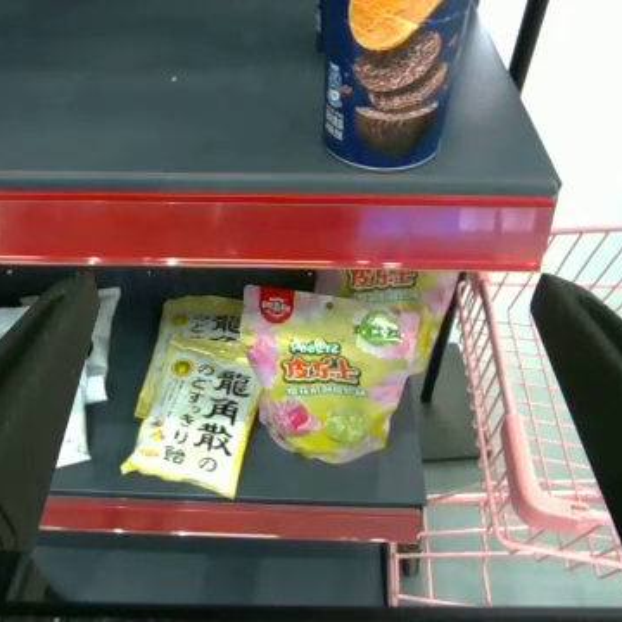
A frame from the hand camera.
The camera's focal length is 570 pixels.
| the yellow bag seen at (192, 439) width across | 11.6 cm |
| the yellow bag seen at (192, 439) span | 17.7 cm |
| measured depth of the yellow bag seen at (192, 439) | 63.2 cm |
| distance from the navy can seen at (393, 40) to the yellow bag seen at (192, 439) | 48.3 cm |
